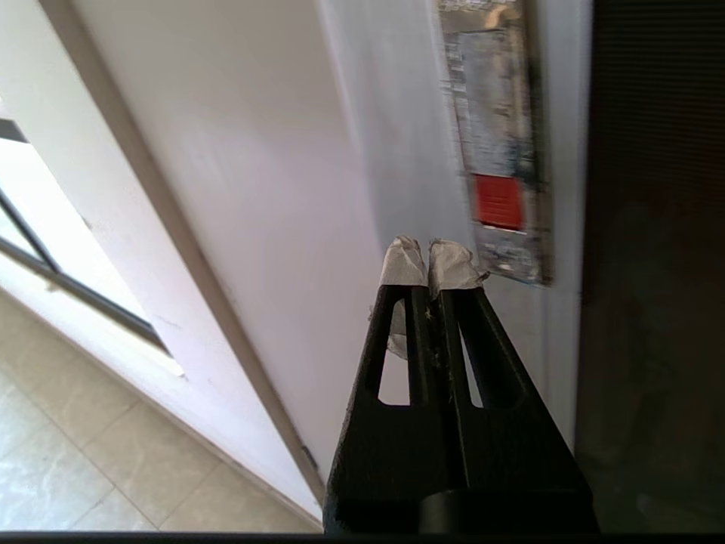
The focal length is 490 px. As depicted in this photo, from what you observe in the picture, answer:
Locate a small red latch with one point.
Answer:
(498,202)

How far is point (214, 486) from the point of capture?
1.726 meters

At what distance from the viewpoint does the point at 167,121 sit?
0.652 metres

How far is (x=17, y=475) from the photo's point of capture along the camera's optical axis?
1.905 m

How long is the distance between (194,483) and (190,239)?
126.6 centimetres

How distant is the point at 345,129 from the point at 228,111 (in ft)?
0.566

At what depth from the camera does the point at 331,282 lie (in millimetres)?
617

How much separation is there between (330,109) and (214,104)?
0.180 m

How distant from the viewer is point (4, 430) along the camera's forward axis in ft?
6.780

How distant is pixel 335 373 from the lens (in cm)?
78.3

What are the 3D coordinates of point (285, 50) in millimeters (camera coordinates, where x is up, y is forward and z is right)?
(197, 432, -69)

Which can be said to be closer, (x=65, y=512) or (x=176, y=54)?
(x=176, y=54)

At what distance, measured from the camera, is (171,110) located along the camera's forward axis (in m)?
0.630

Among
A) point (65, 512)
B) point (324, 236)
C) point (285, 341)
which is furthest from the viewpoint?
point (65, 512)

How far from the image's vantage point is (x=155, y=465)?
183.6 cm

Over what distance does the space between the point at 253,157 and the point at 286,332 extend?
0.343 m

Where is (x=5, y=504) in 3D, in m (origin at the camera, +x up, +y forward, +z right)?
(-0.860, 1.825, -1.320)

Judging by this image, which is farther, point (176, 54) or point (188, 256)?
point (188, 256)
